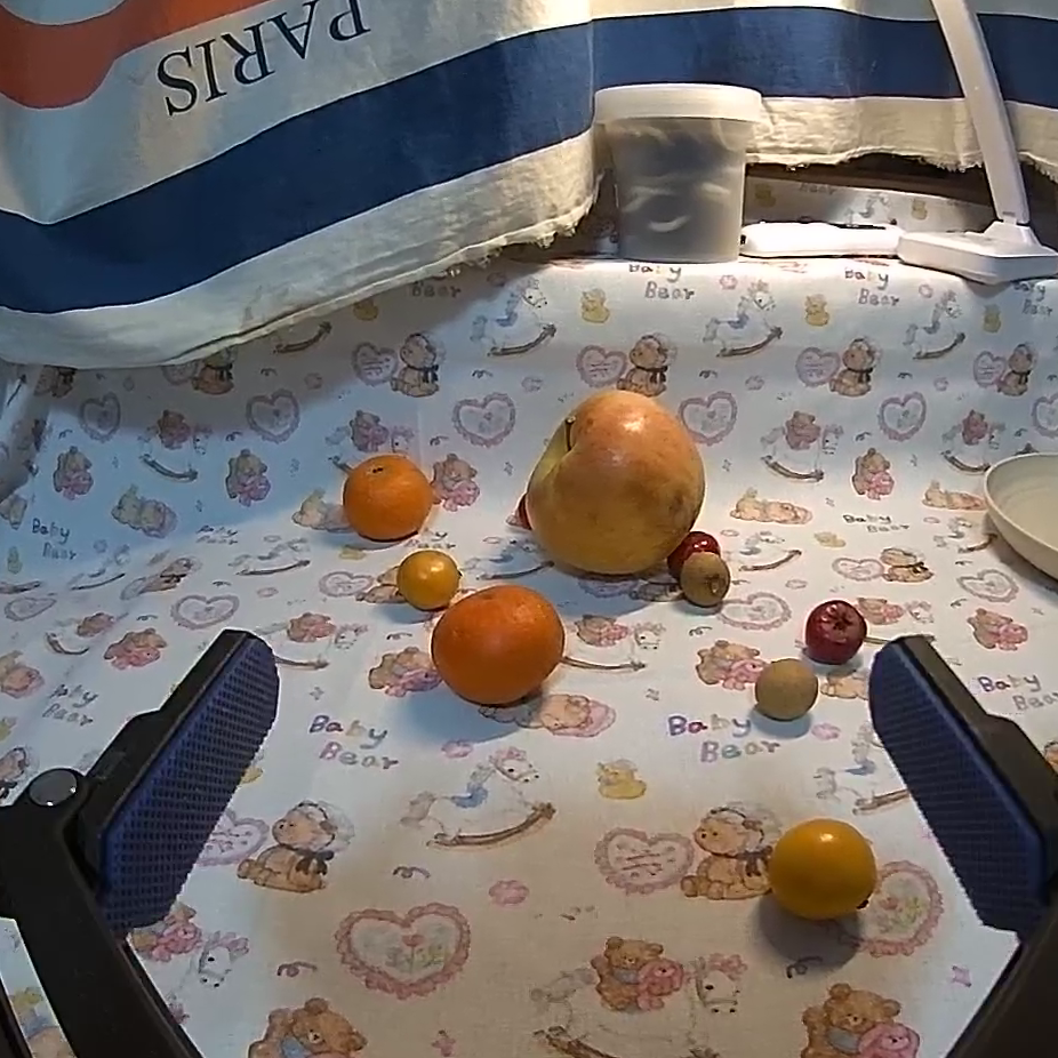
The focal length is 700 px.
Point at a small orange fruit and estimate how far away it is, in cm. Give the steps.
Position in the image: (498, 642)
Opposite edges: (452, 689), (544, 597)
Apparent size = √((544 - 452)² + (689 - 597)²) = 130 px
Physical size ≈ 4.8 cm
Depth = focal length × physical size / apparent size = 700 × 4.8 / 130 = 25.8 cm
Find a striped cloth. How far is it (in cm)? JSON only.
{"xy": [225, 3], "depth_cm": 29.4}
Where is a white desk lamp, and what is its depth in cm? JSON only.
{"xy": [993, 256], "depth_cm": 37.4}
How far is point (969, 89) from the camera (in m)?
0.38
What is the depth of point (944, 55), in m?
0.42
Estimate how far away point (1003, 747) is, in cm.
6.9
